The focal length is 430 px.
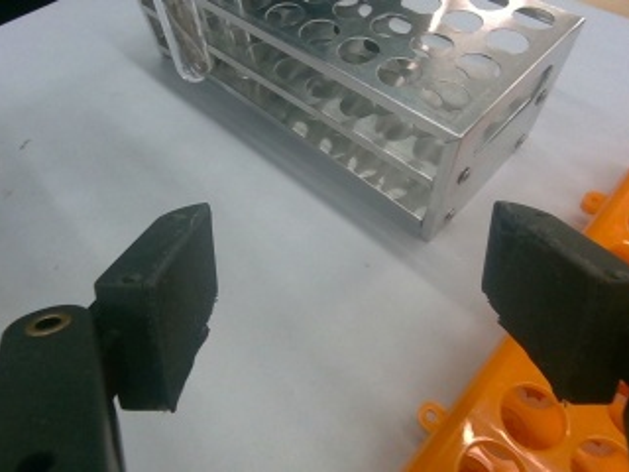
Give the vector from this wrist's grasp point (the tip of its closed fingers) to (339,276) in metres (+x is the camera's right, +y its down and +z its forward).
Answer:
(0.002, 0.013, 0.099)

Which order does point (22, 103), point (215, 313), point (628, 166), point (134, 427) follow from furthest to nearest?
point (22, 103)
point (628, 166)
point (215, 313)
point (134, 427)

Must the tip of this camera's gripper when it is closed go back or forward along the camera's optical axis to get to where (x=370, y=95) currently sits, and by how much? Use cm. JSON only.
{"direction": "forward", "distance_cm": 6.7}

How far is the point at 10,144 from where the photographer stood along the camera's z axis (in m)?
0.276

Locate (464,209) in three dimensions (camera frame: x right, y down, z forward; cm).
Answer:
(8.1, -1.4, 22.8)

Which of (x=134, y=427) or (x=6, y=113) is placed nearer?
(x=134, y=427)

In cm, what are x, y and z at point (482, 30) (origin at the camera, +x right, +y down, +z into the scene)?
(7.5, -9.2, 19.0)

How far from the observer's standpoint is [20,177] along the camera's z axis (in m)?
0.260

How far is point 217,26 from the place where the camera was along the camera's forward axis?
246 millimetres

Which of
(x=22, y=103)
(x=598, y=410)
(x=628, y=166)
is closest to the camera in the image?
(x=598, y=410)

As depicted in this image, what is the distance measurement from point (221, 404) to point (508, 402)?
114 millimetres

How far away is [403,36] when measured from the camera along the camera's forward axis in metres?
0.190

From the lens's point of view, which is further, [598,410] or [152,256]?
[598,410]

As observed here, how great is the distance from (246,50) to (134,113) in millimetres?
96

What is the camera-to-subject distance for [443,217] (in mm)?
209

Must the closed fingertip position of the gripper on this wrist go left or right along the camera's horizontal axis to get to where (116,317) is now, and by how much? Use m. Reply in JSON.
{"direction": "left", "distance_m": 0.043}

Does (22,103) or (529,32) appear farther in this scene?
(22,103)

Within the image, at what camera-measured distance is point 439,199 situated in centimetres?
19.1

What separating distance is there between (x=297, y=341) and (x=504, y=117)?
13.8 centimetres

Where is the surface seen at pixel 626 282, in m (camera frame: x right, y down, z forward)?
(0.048, 0.007, 0.065)

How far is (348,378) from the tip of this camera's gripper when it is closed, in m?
0.091

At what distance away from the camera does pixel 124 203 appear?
24.5 cm

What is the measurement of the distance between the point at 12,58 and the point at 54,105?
0.253ft

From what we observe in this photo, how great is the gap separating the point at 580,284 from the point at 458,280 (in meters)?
0.140

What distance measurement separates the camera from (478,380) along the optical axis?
5.33 inches

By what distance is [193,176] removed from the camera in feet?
0.828

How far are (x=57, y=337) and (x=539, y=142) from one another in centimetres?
26.2
